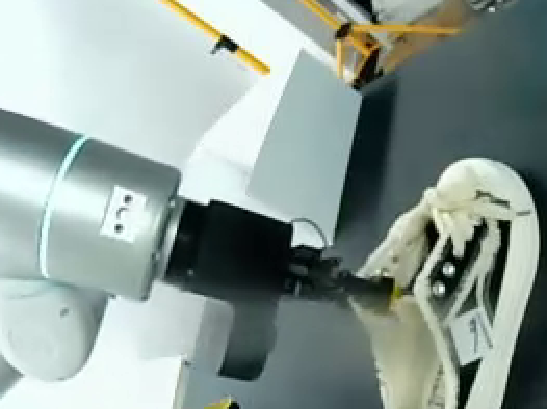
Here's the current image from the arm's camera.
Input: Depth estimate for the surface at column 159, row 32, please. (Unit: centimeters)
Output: 196.6cm
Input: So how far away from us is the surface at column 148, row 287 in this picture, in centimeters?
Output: 27.2cm
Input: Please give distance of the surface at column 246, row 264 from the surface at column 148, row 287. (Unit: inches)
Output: 2.6in
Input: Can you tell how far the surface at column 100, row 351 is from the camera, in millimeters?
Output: 1501mm
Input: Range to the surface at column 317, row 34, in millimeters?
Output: 2338mm
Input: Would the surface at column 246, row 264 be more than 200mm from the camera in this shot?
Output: yep
